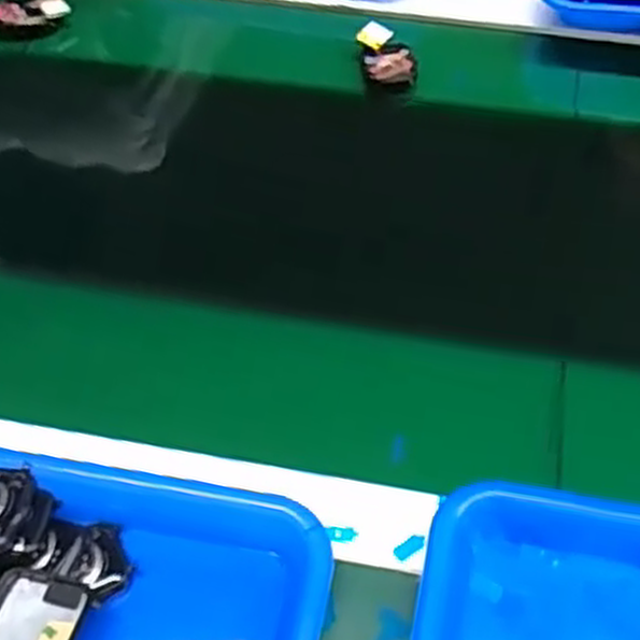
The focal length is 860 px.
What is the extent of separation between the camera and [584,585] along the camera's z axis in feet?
1.259

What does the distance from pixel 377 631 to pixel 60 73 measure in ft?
2.118

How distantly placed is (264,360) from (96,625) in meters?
0.682

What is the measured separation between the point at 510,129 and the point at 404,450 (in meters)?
0.432

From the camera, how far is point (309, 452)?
3.642 feet

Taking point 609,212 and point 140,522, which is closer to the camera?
point 140,522

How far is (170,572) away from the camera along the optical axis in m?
0.393

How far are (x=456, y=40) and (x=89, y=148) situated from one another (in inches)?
15.14

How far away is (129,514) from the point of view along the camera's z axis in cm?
40.6

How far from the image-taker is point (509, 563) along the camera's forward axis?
0.389 m

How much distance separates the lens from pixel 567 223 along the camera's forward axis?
110.8cm

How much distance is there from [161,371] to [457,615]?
669 mm

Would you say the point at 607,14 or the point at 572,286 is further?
the point at 572,286

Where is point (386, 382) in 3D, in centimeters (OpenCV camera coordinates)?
(8.9, 8.3, 113.6)

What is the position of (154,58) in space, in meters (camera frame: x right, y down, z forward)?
(-0.155, -0.245, 0.825)

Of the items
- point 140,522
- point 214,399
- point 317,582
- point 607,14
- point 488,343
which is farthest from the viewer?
point 488,343

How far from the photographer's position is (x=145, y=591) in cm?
38.9

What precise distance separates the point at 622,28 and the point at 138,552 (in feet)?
1.590

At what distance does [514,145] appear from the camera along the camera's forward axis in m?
1.087

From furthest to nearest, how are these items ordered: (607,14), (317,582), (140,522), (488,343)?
1. (488,343)
2. (607,14)
3. (140,522)
4. (317,582)

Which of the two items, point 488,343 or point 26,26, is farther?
point 488,343

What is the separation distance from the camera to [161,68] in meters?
0.856

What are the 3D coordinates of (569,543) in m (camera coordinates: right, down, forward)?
(0.116, 0.104, 0.392)
